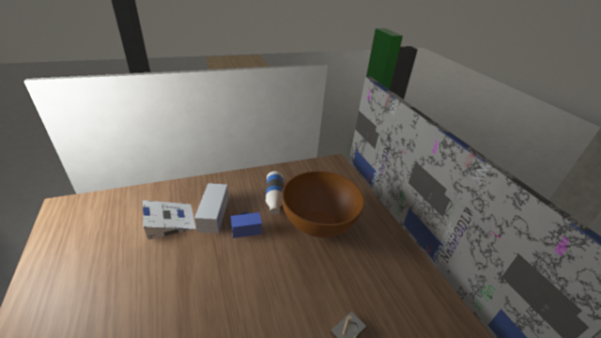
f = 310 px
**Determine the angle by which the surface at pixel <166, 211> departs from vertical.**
68 deg

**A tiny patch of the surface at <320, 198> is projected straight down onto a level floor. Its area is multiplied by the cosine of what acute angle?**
48 deg

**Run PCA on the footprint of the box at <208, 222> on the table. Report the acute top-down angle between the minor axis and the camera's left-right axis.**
2 deg

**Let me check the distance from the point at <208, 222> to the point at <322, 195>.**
36.3 cm

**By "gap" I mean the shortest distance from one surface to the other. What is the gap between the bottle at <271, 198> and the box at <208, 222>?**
12.3 cm

